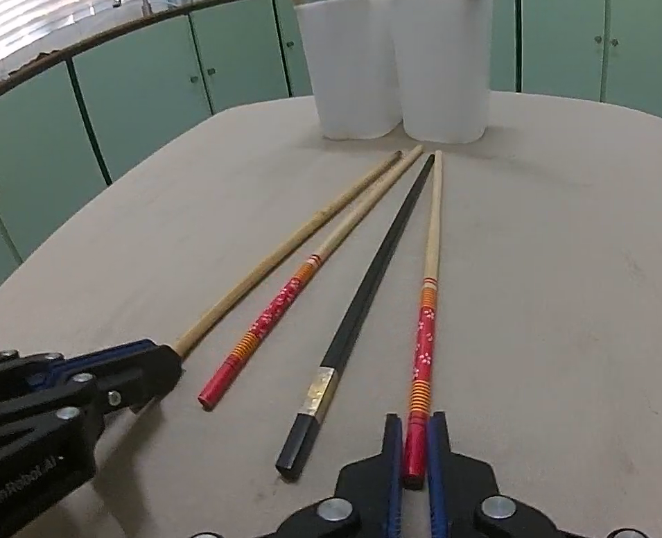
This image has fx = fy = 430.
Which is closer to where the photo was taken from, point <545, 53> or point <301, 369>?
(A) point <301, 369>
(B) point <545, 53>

A

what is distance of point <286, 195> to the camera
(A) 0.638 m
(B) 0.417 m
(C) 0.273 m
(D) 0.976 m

C

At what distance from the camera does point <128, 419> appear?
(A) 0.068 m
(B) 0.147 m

B

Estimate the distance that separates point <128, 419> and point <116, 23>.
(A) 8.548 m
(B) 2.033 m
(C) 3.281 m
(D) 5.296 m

B

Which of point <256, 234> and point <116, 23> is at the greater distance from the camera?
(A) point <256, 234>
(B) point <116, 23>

B

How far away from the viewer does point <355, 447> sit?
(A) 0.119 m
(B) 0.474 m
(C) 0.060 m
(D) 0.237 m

A

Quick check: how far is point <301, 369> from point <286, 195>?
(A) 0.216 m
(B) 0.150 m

B

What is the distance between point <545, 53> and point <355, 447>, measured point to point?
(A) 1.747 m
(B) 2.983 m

A

